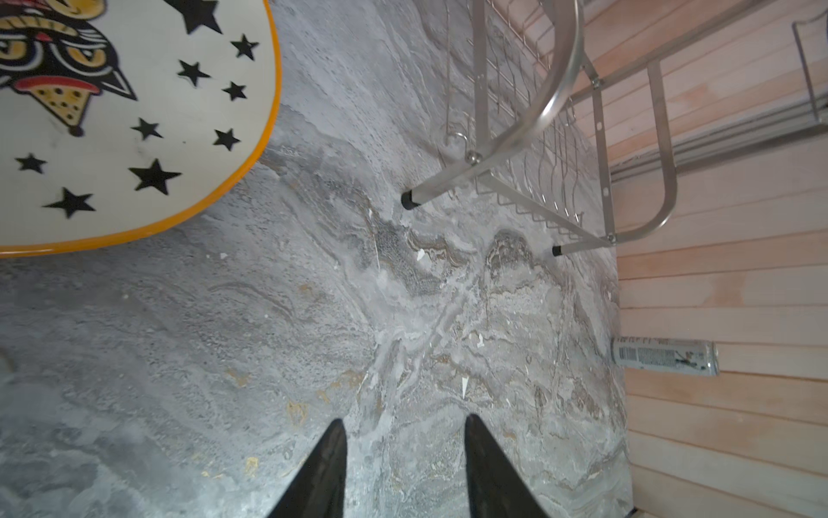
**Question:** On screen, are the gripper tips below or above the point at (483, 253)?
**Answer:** below

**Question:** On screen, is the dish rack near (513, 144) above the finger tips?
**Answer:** yes

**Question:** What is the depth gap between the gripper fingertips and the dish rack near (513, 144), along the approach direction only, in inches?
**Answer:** 5.3 in

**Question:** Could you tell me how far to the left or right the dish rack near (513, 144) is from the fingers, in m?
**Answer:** right by 0.070 m

